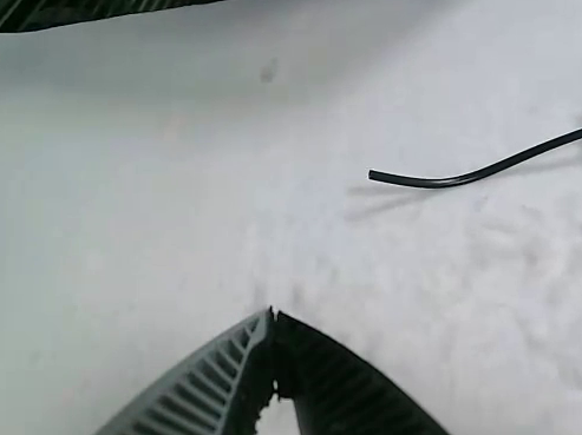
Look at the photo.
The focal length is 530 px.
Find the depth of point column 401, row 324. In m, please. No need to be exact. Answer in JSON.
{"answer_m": 0.24}
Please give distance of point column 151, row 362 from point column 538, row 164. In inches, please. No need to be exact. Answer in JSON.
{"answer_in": 9}
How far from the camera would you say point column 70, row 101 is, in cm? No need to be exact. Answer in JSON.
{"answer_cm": 43}
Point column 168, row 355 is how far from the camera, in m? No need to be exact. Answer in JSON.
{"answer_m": 0.26}
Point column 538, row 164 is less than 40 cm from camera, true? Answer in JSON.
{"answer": true}
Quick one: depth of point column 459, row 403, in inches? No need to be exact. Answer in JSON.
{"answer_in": 8}
